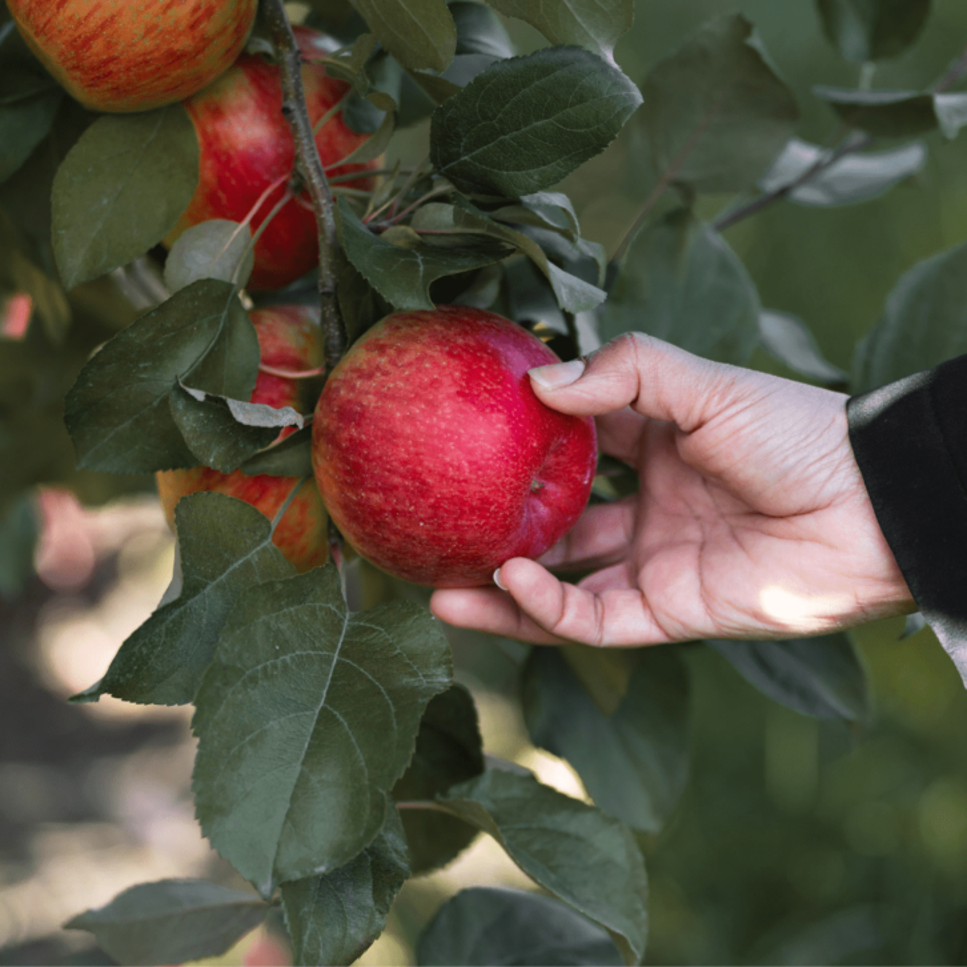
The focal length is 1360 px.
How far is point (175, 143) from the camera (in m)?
0.431
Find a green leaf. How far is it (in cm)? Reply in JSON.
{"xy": [309, 725], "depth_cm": 37.7}
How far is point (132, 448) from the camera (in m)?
0.413
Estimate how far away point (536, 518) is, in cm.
43.6
